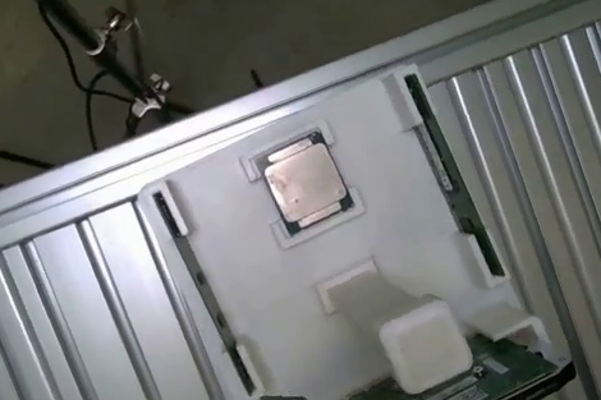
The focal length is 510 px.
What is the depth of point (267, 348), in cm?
32.7
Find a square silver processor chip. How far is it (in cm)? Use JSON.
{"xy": [303, 178], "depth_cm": 31.0}
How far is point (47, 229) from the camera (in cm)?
33.3
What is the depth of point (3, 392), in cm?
33.5
